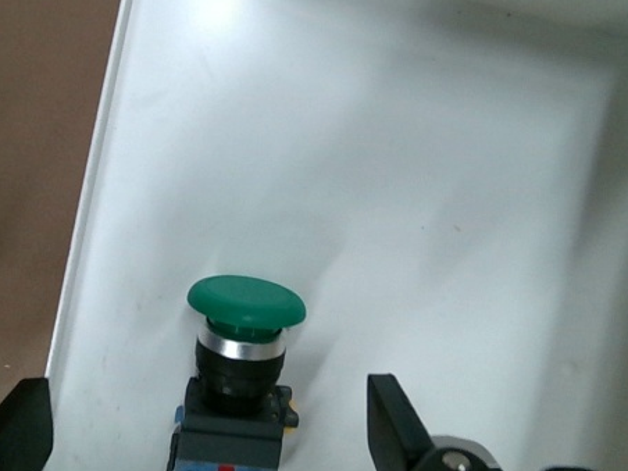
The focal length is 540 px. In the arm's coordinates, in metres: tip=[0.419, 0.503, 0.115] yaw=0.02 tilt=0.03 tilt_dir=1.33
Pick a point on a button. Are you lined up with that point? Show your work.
Button: pixel (239, 392)
Going straight down, the gripper lands at: (209, 386)
Offset right in the image ~ 0.010 m
Offset up in the image ~ -0.001 m
Image right, in the arm's axes = (cos(yaw), sin(yaw)) = (cos(0.02), sin(0.02)) = (1.000, 0.020)
Image up, in the arm's axes = (-sin(yaw), cos(yaw)) = (-0.020, 1.000)
Move = offset right * image right + offset up * image up = 0.010 * (1.000, 0.020) + (-0.001) * (-0.020, 1.000) = (0.010, -0.001) m
Goal = tip + move = (0.419, 0.503) + (0.010, -0.001) = (0.429, 0.502) m
Length of the move = sqrt(0.010**2 + (-0.001)**2) = 0.010 m
Lined up (within 0.02 m)? 0.010 < 0.02, so yes
